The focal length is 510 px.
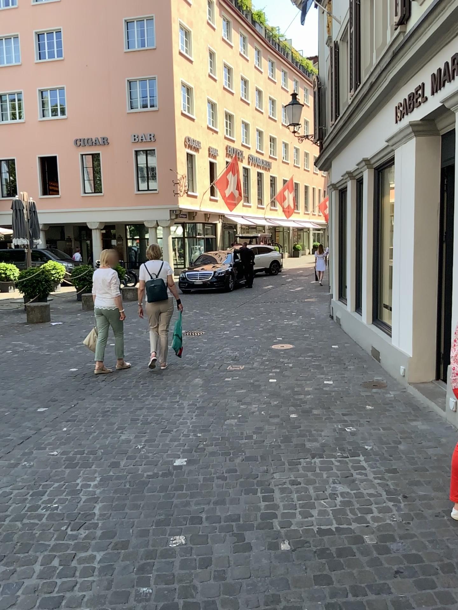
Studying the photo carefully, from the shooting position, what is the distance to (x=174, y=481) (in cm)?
344

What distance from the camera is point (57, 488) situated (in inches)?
135

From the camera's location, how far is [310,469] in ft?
11.5

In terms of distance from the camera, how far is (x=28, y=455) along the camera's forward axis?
400cm

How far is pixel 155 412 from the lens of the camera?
16.0 feet

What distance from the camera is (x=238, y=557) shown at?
8.43 ft

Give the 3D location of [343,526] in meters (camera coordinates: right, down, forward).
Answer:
(0.62, 1.22, 2.79)

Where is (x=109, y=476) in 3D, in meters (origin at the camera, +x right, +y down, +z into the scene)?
(-0.84, 1.21, 3.56)

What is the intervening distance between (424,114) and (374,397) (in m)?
2.65

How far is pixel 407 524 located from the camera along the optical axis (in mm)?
2779

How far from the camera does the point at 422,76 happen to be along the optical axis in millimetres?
4762

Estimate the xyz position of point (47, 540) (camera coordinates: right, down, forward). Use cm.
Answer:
(-100, 131, 280)

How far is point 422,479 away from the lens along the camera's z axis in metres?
3.30

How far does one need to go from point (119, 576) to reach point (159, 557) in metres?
0.22
